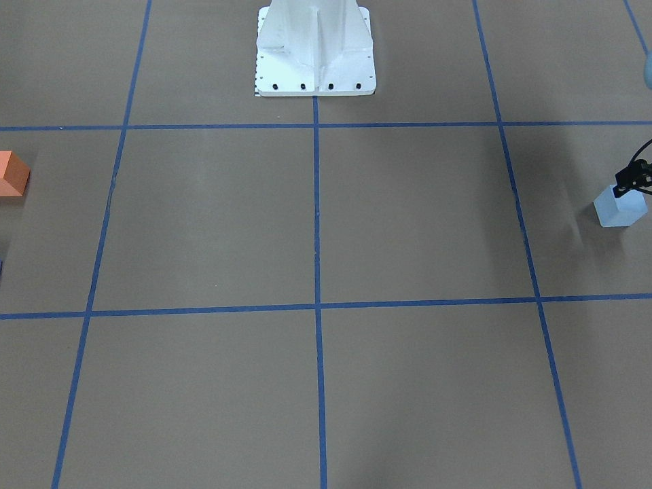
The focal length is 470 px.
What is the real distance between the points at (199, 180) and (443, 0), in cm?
76.8
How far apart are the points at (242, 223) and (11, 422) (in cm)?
48.2
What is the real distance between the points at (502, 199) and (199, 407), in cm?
68.4
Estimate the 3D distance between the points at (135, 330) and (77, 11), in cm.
80.8
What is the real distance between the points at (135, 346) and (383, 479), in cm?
46.2
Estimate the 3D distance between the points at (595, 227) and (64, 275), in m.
1.007
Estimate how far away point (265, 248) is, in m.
0.878
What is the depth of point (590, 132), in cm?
102.6
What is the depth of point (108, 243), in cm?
86.2
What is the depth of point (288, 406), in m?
0.762
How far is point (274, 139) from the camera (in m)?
0.976
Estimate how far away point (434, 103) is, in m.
1.039
